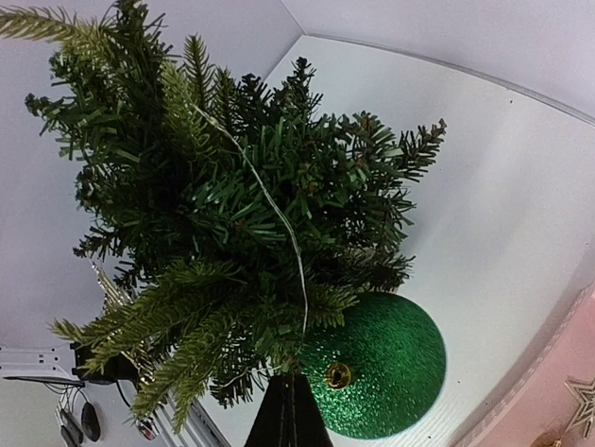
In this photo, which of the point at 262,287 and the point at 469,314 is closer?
the point at 262,287

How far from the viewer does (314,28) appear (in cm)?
63.7

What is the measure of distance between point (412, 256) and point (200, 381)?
1.053 feet

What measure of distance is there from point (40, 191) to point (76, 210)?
0.085 m

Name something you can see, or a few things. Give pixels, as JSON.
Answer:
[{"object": "thin light wire", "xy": [283, 218]}, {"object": "green glitter ball", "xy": [388, 369]}]

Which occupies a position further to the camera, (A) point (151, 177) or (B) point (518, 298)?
(B) point (518, 298)

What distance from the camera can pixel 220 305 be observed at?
13.9 cm

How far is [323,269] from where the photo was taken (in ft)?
0.492

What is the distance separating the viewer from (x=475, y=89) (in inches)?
16.36

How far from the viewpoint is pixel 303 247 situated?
0.141m

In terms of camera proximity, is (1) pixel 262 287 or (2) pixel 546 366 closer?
(1) pixel 262 287

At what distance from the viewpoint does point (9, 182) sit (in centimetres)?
40.9

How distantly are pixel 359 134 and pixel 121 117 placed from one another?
0.098 m

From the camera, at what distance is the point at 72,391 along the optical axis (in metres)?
0.696

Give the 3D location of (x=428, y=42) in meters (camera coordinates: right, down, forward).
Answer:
(0.221, -0.304, 0.458)

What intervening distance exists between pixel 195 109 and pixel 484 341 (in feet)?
1.225

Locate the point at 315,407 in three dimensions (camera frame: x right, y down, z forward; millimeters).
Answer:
(5, 47, 73)

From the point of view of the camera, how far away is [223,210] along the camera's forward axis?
0.149 m
